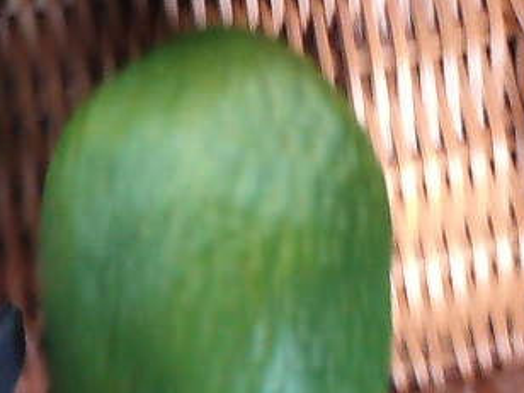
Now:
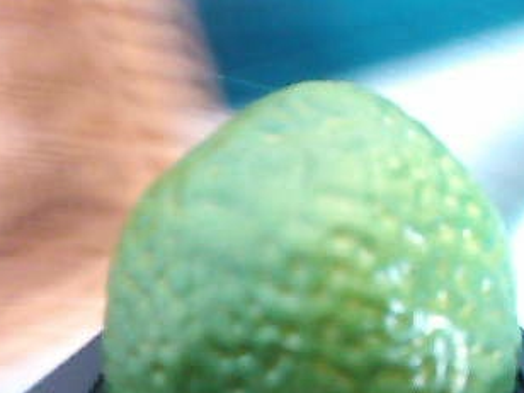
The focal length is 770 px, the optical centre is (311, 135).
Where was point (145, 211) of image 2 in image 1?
moved
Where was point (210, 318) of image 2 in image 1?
moved
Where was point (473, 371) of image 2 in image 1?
moved
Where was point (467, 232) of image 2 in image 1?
moved
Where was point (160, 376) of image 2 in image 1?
moved
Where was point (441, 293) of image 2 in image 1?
moved
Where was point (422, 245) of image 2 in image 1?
moved
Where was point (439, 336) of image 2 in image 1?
moved
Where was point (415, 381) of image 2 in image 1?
moved
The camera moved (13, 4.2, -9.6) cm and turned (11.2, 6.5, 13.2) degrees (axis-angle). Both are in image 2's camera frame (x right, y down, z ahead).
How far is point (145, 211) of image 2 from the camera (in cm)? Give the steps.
In image 1: it moved, so can't triangulate
Estimated depth ≈ 9.4 cm
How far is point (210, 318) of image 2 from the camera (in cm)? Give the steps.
In image 1: it moved, so can't triangulate
Estimated depth ≈ 8.1 cm
